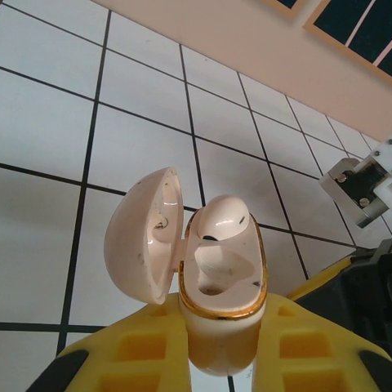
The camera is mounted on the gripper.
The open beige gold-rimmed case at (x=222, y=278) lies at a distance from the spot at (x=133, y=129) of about 0.238 m.
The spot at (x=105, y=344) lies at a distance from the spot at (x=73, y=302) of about 0.129 m.
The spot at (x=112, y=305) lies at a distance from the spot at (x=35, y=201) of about 0.083 m.
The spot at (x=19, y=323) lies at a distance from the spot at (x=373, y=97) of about 0.628 m.
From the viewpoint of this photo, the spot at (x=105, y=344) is 0.067 m away.
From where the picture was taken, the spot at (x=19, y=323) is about 0.164 m away.
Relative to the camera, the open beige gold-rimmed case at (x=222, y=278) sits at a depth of 0.084 m.
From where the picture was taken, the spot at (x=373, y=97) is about 0.570 m away.
